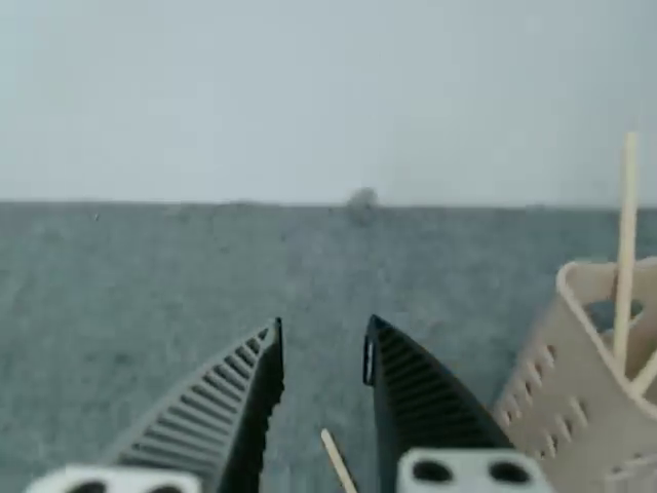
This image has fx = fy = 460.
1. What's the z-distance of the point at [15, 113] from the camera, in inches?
Roughly 17.7 in from the viewpoint.
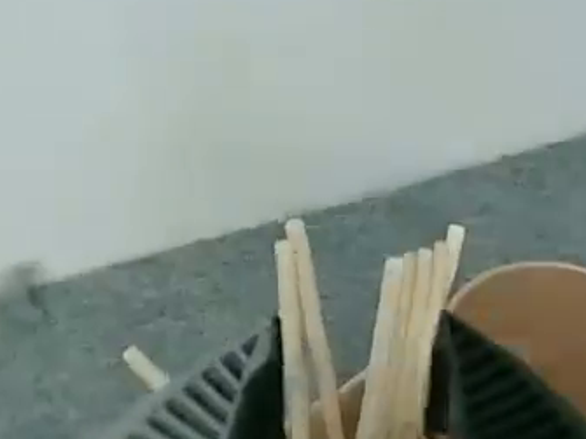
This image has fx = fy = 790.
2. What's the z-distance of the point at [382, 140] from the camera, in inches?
Roughly 19.9 in from the viewpoint.
